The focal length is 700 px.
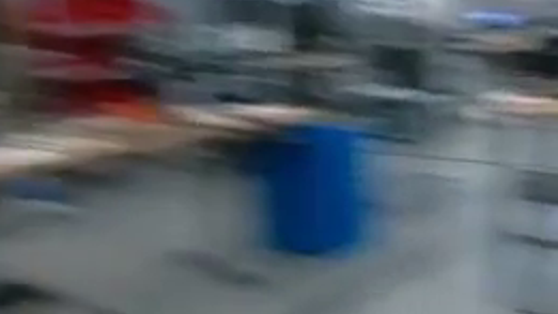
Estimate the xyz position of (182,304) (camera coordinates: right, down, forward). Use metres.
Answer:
(-0.424, 0.659, 3.021)

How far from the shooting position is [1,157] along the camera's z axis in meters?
2.473

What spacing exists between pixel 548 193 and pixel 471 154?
210.2 cm

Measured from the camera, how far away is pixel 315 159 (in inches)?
130.60

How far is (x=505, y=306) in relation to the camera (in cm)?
268.5

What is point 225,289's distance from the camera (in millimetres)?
3161

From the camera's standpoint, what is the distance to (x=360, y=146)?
348.5 cm

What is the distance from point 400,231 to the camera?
3.816 metres

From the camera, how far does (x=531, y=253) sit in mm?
2937

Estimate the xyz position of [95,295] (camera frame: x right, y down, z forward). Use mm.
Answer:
(-867, 662, 3236)

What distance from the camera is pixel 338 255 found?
348.2 cm

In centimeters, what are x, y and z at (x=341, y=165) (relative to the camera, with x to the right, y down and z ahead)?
(31.0, 4.9, 341.0)

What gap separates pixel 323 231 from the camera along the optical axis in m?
3.390
